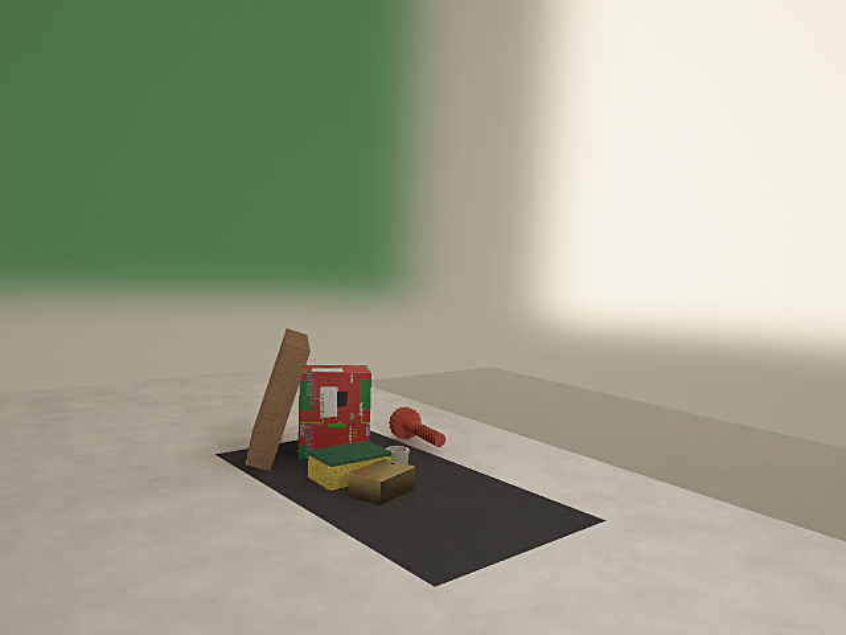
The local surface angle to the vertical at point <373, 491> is 0 deg.
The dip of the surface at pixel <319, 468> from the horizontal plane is 89 deg.
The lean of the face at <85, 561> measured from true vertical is 90 deg.
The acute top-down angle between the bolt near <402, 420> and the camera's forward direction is 30 deg.
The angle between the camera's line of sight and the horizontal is 6 deg.
